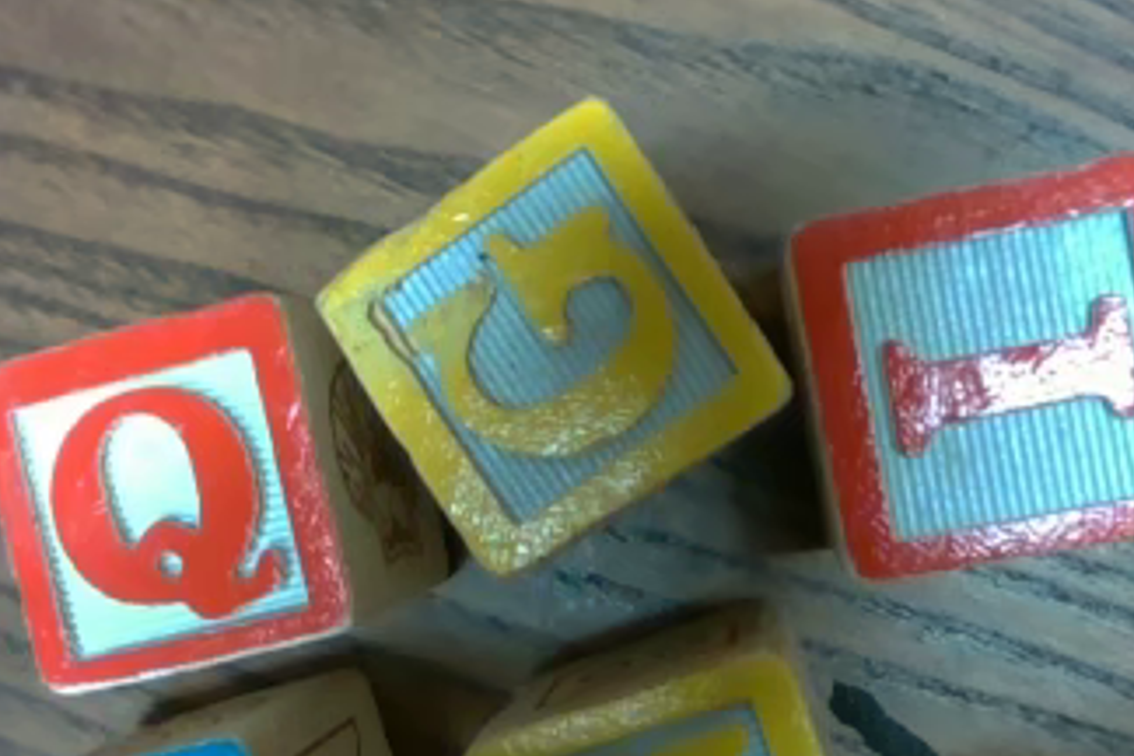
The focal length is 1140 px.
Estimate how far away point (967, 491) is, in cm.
9.0
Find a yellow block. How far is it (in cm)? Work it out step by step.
Pixel: (544, 327)
Opposite edges: (453, 193), (649, 492)
Apparent size = sqrt((649 - 453)^2 + (492 - 193)^2) = 358 px
True size: about 2.9 cm
Distance from the camera = focal length * true size / apparent size = 1140 * 2.9 / 358 = 9.2 cm
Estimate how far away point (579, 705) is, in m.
0.096
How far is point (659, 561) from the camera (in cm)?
12.3
